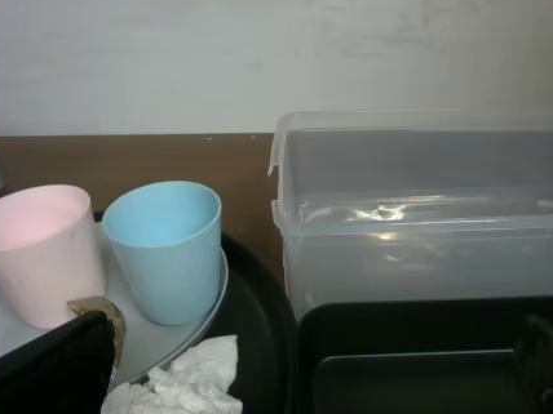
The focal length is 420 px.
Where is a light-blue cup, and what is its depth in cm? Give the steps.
Position in the image: (162, 219)
Edges: (149, 184), (204, 312)
Size in pixels = √((204 − 149)² + (312 − 184)²) = 139 px
Actual size ≈ 10.2 cm
Distance = focal length × actual size / size in pixels = 420 × 10.2 / 139 = 30.8 cm
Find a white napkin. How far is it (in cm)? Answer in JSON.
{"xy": [184, 390], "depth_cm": 23.1}
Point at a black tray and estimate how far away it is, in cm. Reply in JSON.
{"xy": [394, 356], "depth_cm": 28.7}
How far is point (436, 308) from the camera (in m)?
0.27
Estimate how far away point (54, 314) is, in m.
0.29
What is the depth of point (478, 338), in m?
0.28
